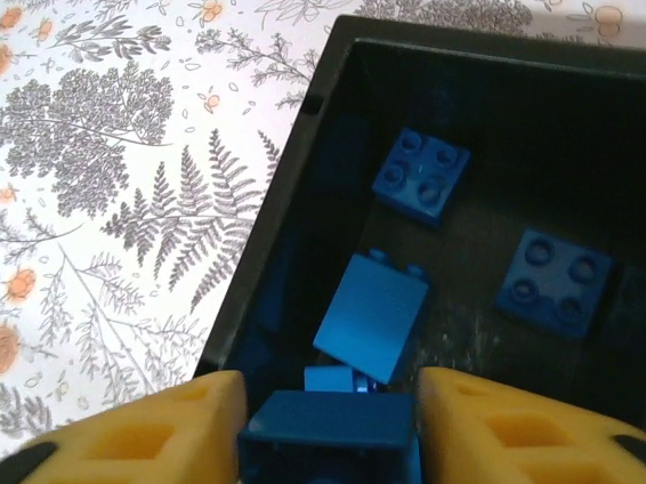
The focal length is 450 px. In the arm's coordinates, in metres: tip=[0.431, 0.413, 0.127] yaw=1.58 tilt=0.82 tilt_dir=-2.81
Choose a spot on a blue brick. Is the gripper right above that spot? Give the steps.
Blue brick: pixel (325, 440)
Where the gripper would land: (332, 389)
Offset right in the image ≈ 0.003 m
Offset up in the image ≈ -0.008 m
Image right, in the arm's axes = (cos(yaw), sin(yaw)) = (cos(1.58), sin(1.58)) = (-0.009, 1.000)
Image up, in the arm's axes = (-sin(yaw), cos(yaw)) = (-1.000, -0.009)
Move = offset right · image right + offset up · image up = 0.003 · (-0.009, 1.000) + (-0.008) · (-1.000, -0.009) = (0.008, 0.003) m
New position = tip + move = (0.431, 0.413) + (0.008, 0.003) = (0.439, 0.416) m
Length of the move = √(0.008² + 0.003²) = 0.009 m
Lined up (within 0.02 m)? 0.009 < 0.02, so yes
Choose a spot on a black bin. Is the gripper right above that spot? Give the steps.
Black bin: pixel (280, 232)
Where the gripper would land: (332, 389)
Offset right in the image ≈ -0.026 m
Offset up in the image ≈ 0.045 m
Image right, in the arm's axes = (cos(yaw), sin(yaw)) = (cos(1.58), sin(1.58)) = (-0.009, 1.000)
Image up, in the arm's axes = (-sin(yaw), cos(yaw)) = (-1.000, -0.009)
Move = offset right · image right + offset up · image up = -0.026 · (-0.009, 1.000) + 0.045 · (-1.000, -0.009) = (-0.045, -0.026) m
New position = tip + move = (0.431, 0.413) + (-0.045, -0.026) = (0.386, 0.387) m
Length of the move = √((-0.045)² + (-0.026)²) = 0.052 m
Lined up (within 0.02 m)? 0.052 ≥ 0.02, so no
